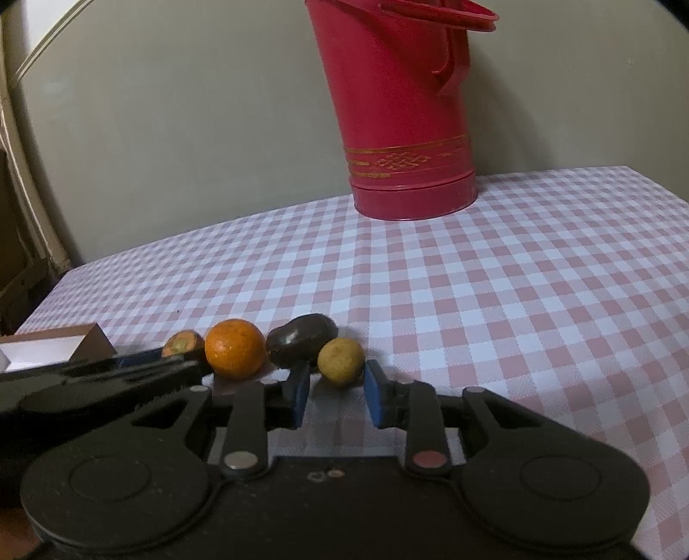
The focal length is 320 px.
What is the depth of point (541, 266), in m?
0.21
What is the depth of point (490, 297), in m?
0.20
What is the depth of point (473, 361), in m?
0.16
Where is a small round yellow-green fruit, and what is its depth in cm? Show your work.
Pixel: (340, 358)
Opposite edges: (327, 379), (356, 341)
Span in the image = sqrt((356 - 327)^2 + (379 - 341)^2) = 48 px
True span ≈ 2.2 cm
Distance = focal length * true span / span in the image = 320 * 2.2 / 48 = 14.7 cm
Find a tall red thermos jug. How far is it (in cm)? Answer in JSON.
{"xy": [395, 59], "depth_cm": 22.8}
